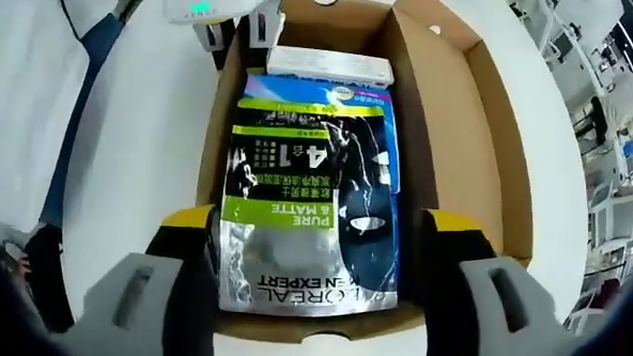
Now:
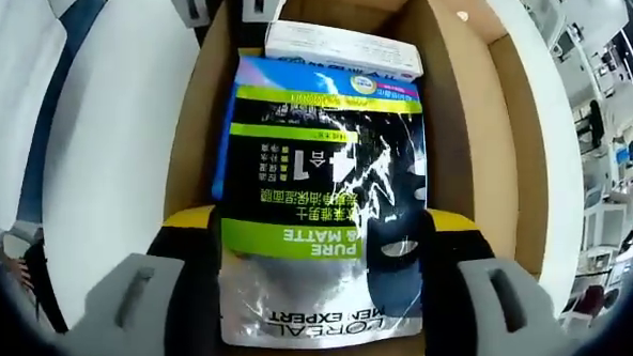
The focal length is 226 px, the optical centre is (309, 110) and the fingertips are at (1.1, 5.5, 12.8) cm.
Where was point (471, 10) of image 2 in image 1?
[442, 23]
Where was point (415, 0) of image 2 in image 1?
[389, 20]
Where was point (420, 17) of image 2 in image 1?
[393, 34]
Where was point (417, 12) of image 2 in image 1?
[391, 30]
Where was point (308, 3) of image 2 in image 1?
[301, 28]
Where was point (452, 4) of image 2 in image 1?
[424, 20]
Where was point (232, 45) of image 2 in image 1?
[242, 65]
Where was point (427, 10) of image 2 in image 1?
[397, 28]
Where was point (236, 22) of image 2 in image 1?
[245, 48]
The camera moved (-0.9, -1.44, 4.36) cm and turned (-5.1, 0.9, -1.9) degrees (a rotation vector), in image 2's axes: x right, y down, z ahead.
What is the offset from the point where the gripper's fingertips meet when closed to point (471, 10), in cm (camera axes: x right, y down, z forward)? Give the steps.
Same point in image 1: (442, 23)
Lens distortion: too large to triangulate
Depth ≈ 18.1 cm
Right of the camera ≈ 17.6 cm
Down from the camera ≈ -11.0 cm
From the fingertips = (right, down, depth) - fingertips = (17.6, -11.0, 18.1) - (1.1, 5.5, 12.8) = (16.5, -16.5, 5.3) cm
Would closing now pinch that exact spot? no
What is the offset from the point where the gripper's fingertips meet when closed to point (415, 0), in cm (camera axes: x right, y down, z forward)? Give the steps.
Same point in image 1: (389, 20)
Lens distortion: too large to triangulate
Depth ≈ 17.0 cm
Right of the camera ≈ 9.5 cm
Down from the camera ≈ -10.0 cm
From the fingertips = (right, down, depth) - fingertips = (9.5, -10.0, 17.0) - (1.1, 5.5, 12.8) = (8.4, -15.5, 4.2) cm
Would closing now pinch that exact spot? no
